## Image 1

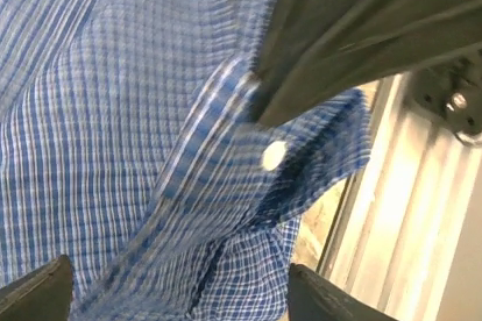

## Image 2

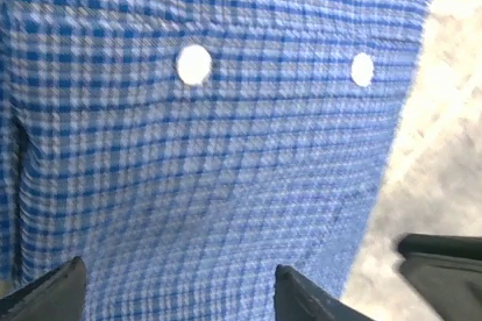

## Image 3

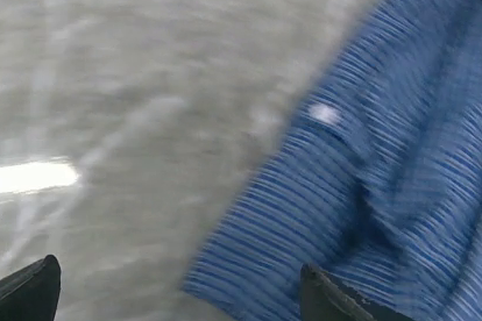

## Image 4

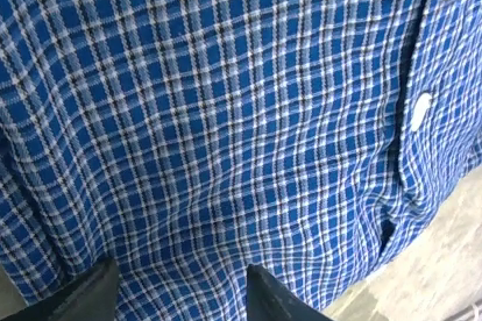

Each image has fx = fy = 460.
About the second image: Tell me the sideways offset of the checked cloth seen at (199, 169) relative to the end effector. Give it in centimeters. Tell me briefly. 0.7 centimetres right, roughly.
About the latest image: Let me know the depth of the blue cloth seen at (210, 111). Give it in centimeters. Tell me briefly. 12.6 centimetres from the camera.
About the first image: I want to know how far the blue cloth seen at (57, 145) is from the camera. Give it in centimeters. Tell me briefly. Roughly 24.7 centimetres.
